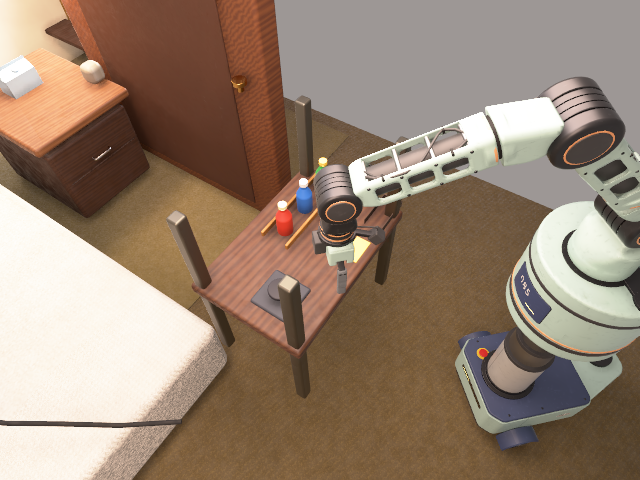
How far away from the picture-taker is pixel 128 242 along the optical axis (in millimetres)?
2459

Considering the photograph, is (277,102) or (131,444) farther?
(277,102)

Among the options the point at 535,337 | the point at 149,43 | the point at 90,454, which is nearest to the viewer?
the point at 535,337

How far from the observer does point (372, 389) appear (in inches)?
78.15

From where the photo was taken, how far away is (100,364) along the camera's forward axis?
171.7 cm

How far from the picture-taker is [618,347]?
116.4 cm

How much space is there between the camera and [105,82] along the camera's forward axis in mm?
2360

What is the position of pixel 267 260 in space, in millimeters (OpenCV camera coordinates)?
(-161, 63, 1424)

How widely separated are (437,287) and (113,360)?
1468 mm

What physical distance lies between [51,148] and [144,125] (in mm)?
588

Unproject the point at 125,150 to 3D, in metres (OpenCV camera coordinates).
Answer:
(-1.064, -0.490, 2.537)

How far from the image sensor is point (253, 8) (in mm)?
1570

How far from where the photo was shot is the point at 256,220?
151.7 centimetres

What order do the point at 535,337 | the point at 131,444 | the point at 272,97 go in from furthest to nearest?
the point at 272,97 > the point at 131,444 > the point at 535,337

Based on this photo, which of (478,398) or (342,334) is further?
(342,334)

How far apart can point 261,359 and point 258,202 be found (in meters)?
0.85

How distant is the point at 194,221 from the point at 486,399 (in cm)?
168.7

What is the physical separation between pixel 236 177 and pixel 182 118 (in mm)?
391

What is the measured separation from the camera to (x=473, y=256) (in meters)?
2.38

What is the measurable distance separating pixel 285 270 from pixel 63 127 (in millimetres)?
1463

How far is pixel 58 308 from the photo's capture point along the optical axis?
1858mm

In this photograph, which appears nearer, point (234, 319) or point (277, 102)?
point (277, 102)

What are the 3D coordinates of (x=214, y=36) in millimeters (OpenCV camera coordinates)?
(-400, -771, 1758)
